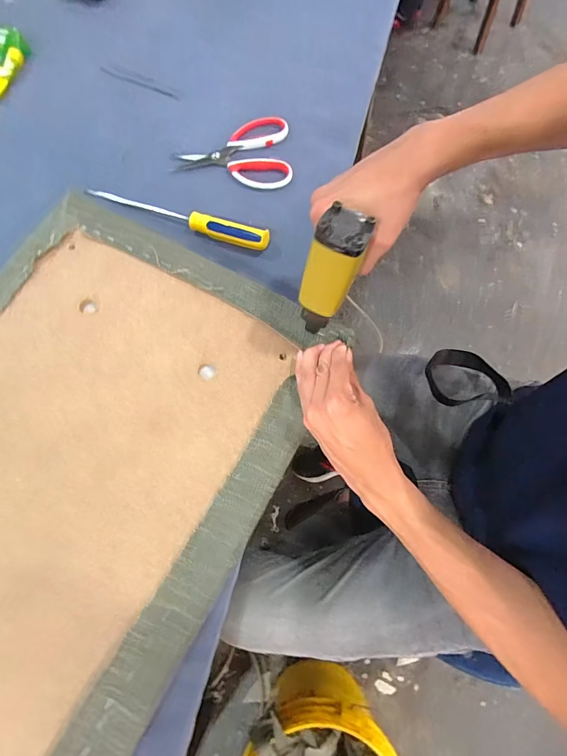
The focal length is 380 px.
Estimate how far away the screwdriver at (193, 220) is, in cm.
52.6
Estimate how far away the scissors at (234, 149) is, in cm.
57.0
